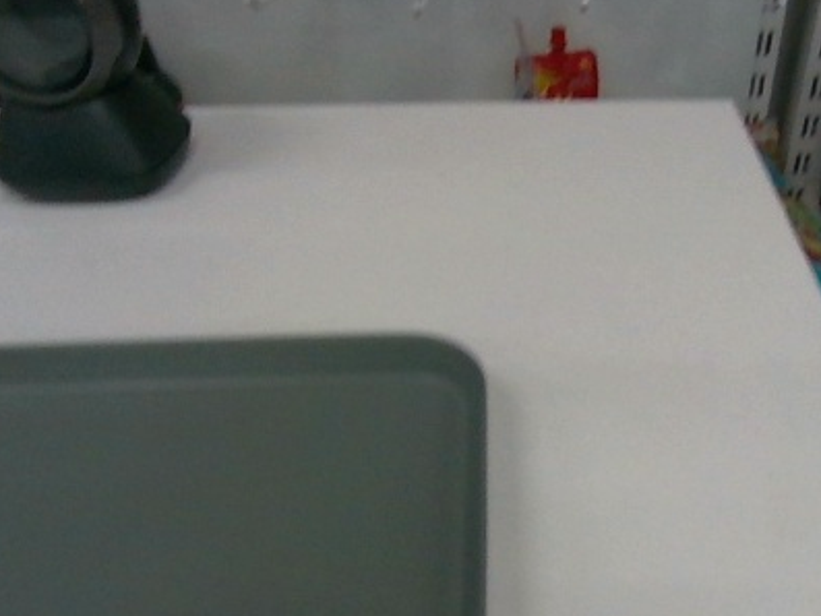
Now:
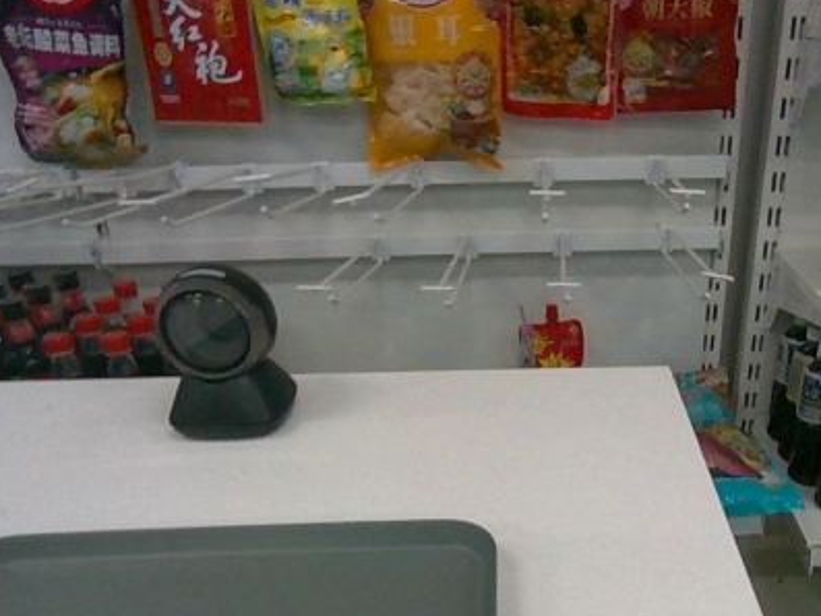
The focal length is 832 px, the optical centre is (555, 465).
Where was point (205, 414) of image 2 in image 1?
[45, 162]
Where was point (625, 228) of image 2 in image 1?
out of view
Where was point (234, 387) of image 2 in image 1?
[84, 119]
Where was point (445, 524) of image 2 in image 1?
[411, 340]
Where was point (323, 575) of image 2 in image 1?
[213, 425]
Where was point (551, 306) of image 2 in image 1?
[557, 30]
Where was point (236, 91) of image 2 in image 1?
out of view
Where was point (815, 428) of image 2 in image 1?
out of view
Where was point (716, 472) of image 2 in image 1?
hidden
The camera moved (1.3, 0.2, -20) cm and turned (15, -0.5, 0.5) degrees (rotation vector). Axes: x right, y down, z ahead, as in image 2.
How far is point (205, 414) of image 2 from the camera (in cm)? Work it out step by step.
Match in image 1: (45, 162)
Lens distortion: small
Corrected for the turn = (45, 162) rotated by (-15, 0.5, -0.5) degrees = (82, 397)
Parallax in x = 82 − 205 = -123 px
Pixels from centre = 82 − 555 = -473 px
Depth = (focal length × move right − pixels from centre × move ahead) / parallax = (832 × 1.3 − (-473) × (-20)) / (-123) = (1081.6 − 9460) / (-123) = -8378.4 / (-123) = 68.1 cm
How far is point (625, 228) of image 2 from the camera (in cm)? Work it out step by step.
Match in image 1: out of view, so can't triangulate
Estimated depth ≈ 118.6 cm
